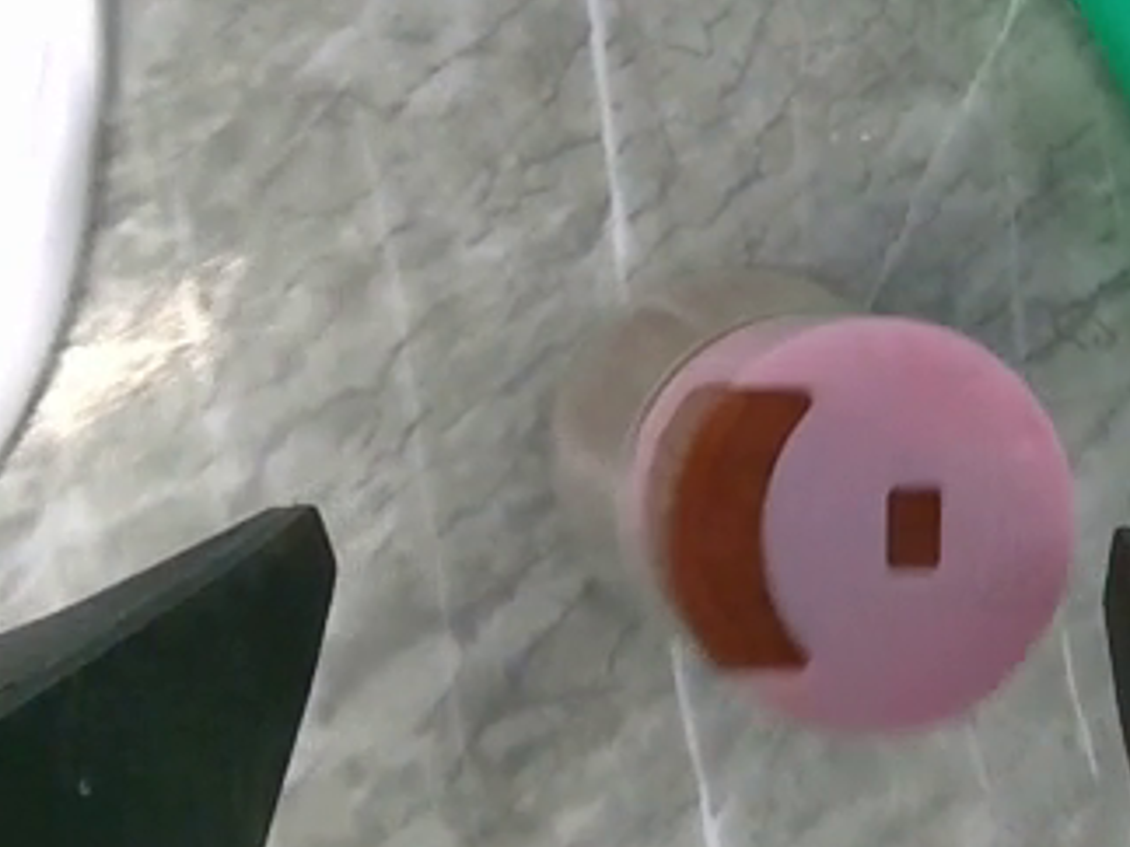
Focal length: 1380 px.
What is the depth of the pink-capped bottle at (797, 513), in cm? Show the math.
True size ≈ 4.3 cm
Edges: (696, 648), (937, 326)
Size in pixels = √((937 - 696)² + (648 - 326)²) = 402 px
Depth = focal length · true size / size in pixels = 1380 · 4.3 / 402 = 14.8 cm
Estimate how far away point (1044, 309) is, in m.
0.27
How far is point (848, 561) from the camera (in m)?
0.15
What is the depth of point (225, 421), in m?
0.24
